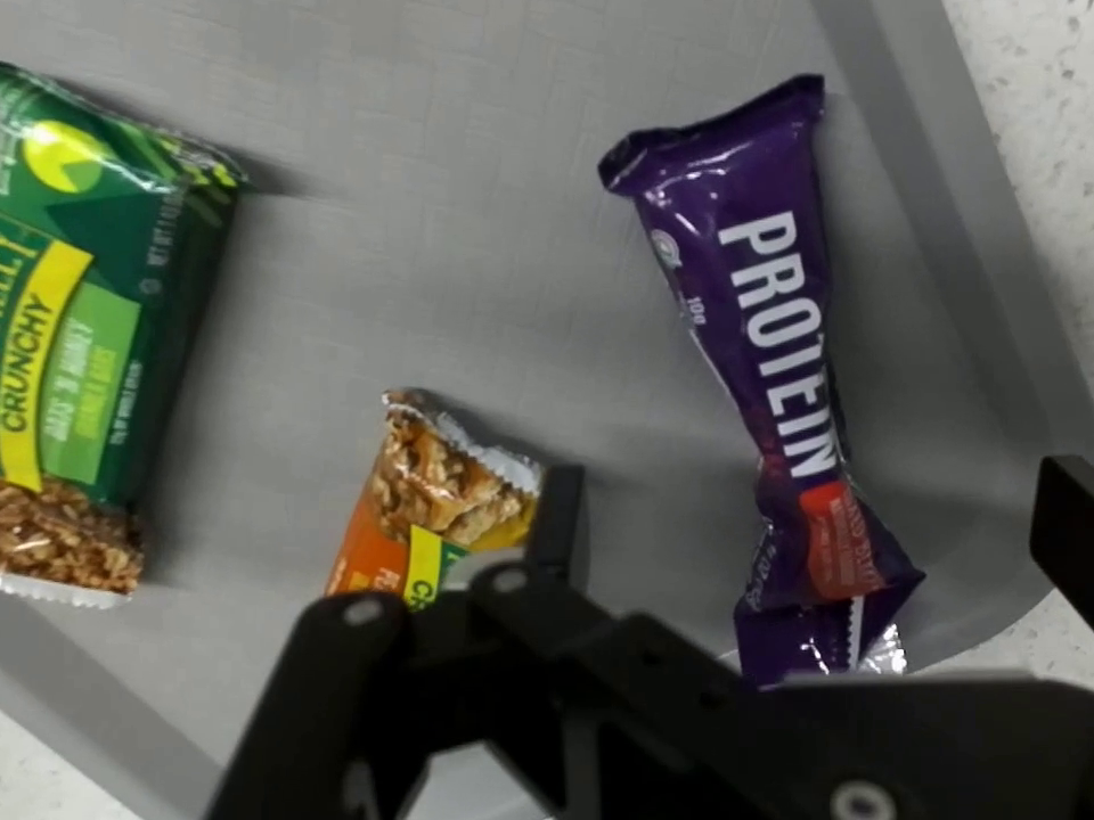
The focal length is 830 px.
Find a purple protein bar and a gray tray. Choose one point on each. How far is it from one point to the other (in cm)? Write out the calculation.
Purple protein bar: pixel (720, 178), depth ≈ 17.0 cm
Gray tray: pixel (442, 260), depth ≈ 19.7 cm
Difference in the image plane ≈ 6.5 cm
Depth difference = 19.7 - 17.0 = 2.7 cm
Straight-line distance = √(difference in the image plane² + depth difference²) = √(6.5² + 2.7²) = 7.0 cm
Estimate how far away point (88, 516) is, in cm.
20.4
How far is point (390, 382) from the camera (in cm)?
21.1
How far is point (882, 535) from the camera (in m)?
0.20
